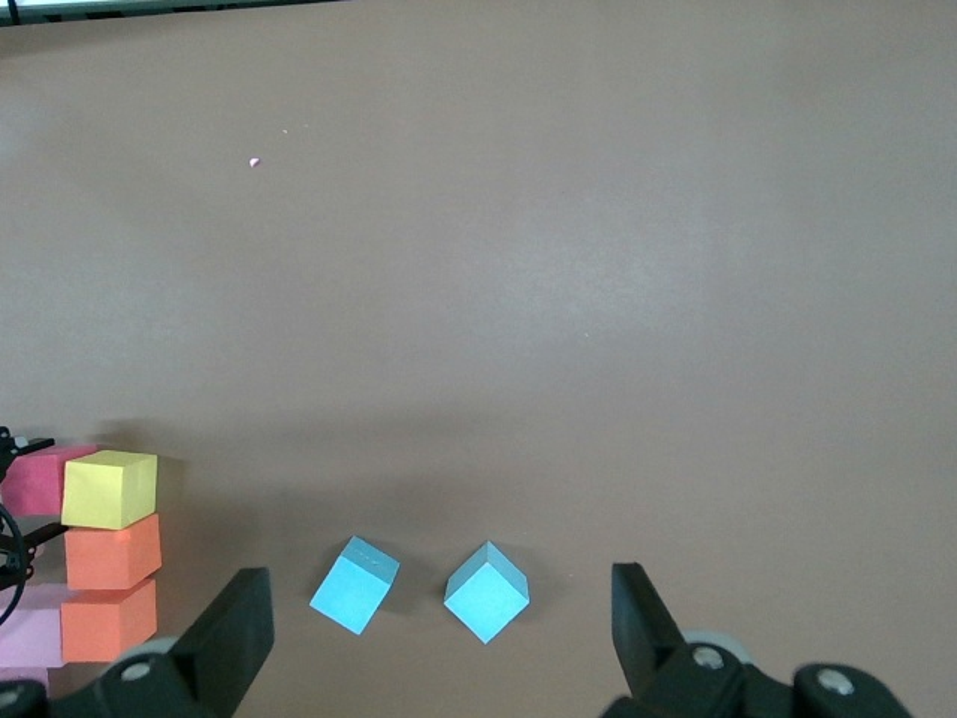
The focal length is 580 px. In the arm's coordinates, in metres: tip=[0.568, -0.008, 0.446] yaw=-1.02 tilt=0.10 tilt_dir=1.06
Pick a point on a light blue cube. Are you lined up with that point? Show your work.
Light blue cube: at (361, 579)
Spot straight below the gripper: (487, 404)
Offset right in the picture: about -0.124 m
Offset up in the picture: about -0.166 m
Picture right, in the arm's axes = (cos(yaw), sin(yaw)) = (cos(-1.02), sin(-1.02)) = (0.523, -0.852)
Picture up, in the arm's axes = (-sin(yaw), cos(yaw)) = (0.852, 0.523)
Move = offset right * picture right + offset up * picture up = -0.124 * (0.523, -0.852) + (-0.166) * (0.852, 0.523) = (-0.206, 0.019) m
Target = tip + move = (0.568, -0.008) + (-0.206, 0.019) = (0.362, 0.011) m
Length of the move = sqrt((-0.206)^2 + 0.019^2) = 0.207 m
Lined up (within 0.02 m)? 0.207 >= 0.02, so no
